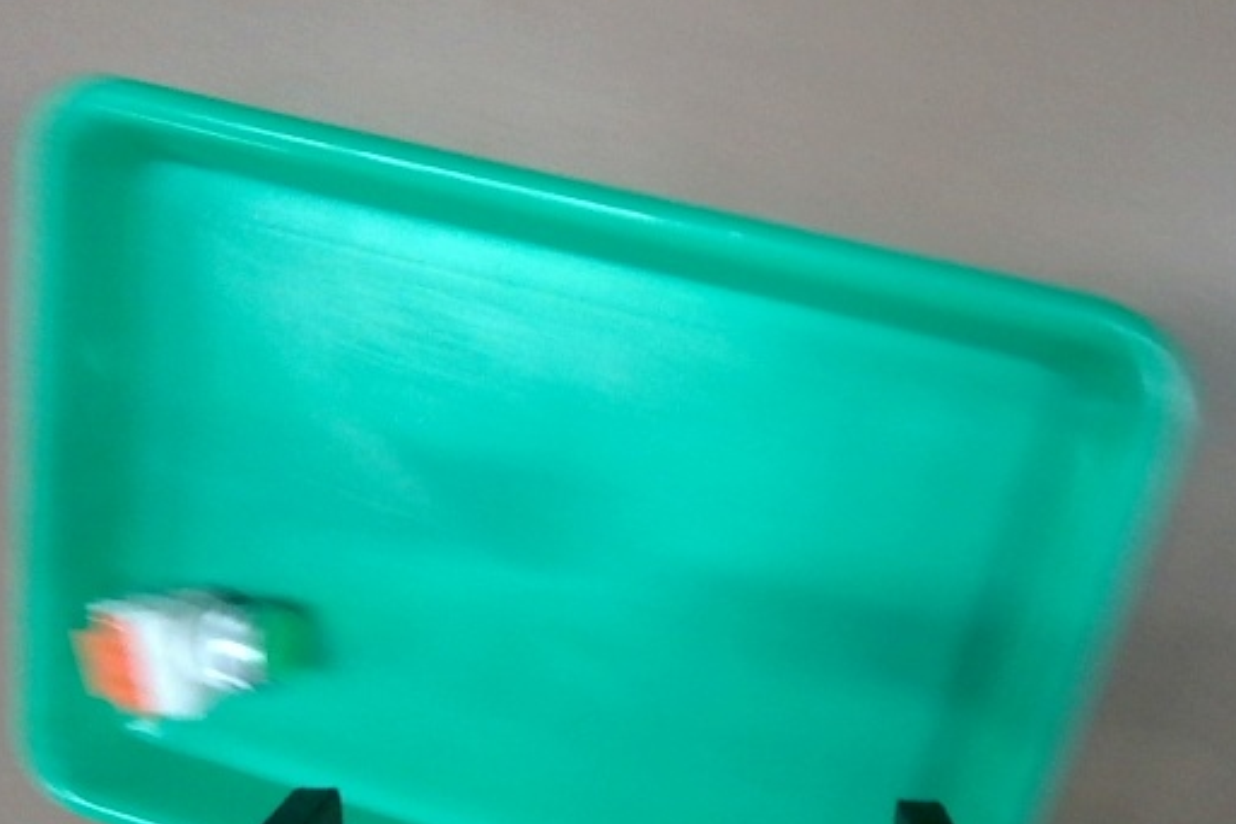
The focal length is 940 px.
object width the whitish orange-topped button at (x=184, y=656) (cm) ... 4
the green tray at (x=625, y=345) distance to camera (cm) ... 28
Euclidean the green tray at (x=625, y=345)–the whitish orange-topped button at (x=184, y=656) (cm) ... 18
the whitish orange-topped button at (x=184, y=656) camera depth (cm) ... 30
